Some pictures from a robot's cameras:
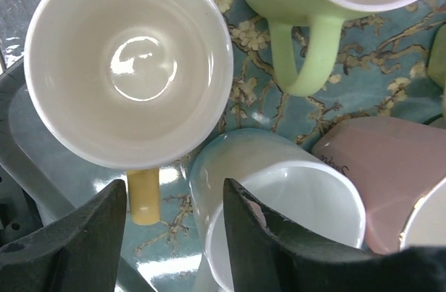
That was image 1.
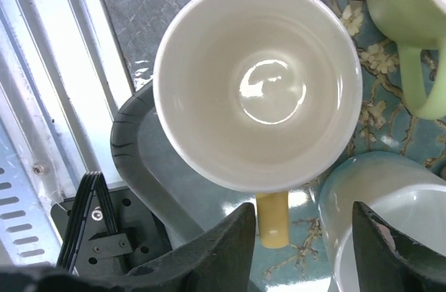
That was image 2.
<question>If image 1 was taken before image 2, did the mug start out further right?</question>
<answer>no</answer>
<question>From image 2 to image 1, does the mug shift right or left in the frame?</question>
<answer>left</answer>
